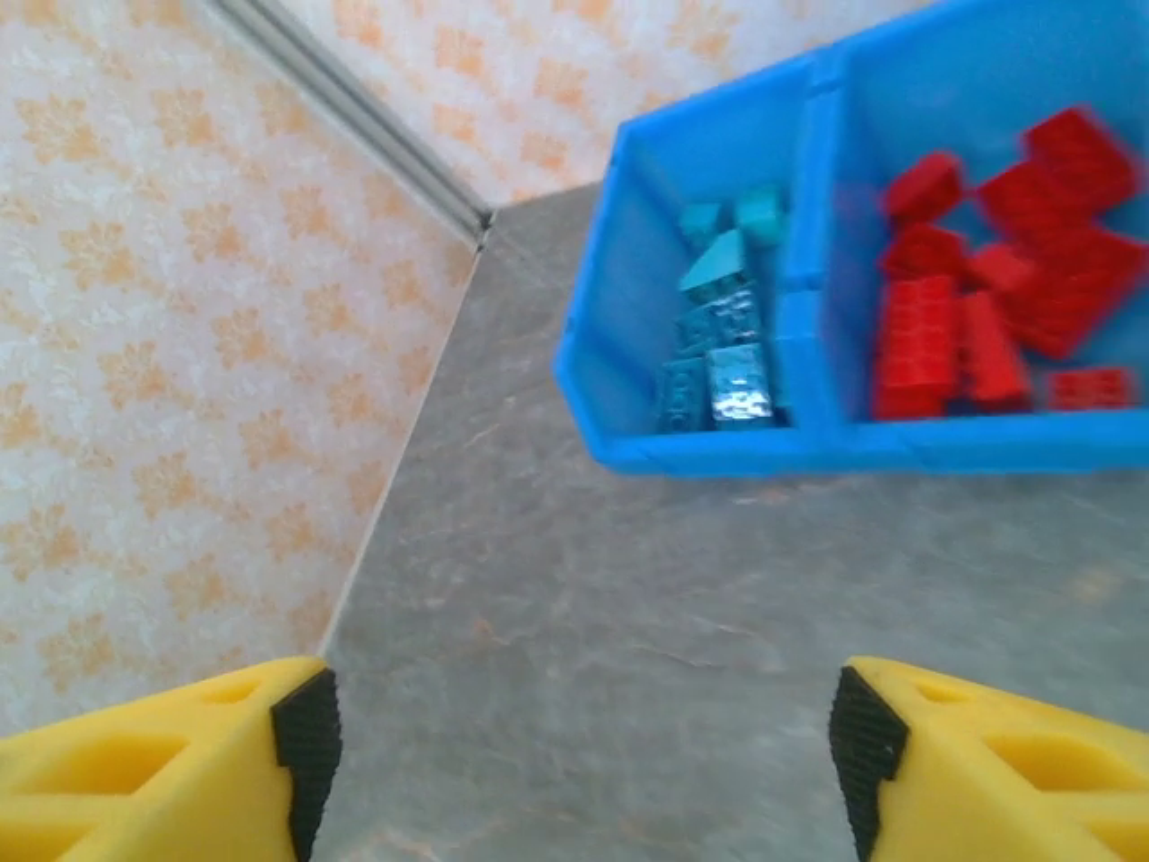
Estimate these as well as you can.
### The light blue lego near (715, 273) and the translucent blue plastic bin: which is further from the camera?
the light blue lego

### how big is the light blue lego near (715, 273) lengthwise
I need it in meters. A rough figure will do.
0.05m

